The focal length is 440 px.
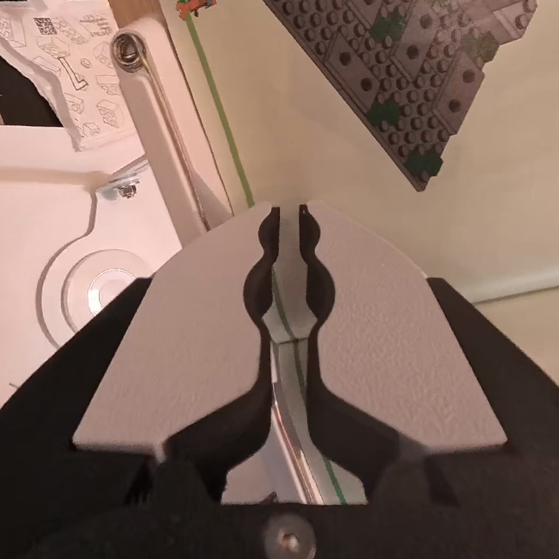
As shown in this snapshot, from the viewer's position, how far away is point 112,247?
29.5cm

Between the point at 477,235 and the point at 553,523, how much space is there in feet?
0.299

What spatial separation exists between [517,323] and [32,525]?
0.131 meters

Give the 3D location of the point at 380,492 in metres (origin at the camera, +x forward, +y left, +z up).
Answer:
(0.060, -0.013, -0.027)

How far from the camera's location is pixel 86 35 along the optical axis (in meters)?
0.288

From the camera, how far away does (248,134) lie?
14.2 centimetres

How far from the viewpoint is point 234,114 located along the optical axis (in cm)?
14.1

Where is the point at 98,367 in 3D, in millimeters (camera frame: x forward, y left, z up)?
(78, 31, -14)

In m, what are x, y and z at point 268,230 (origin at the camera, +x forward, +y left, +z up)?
(0.114, 0.003, 0.014)

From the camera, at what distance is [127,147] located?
12.09 inches

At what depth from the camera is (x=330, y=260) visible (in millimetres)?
100

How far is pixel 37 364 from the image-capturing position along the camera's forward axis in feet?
0.869

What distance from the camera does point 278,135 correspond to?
14.0 cm

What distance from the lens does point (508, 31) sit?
112mm

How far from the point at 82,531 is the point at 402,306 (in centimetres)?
6.3
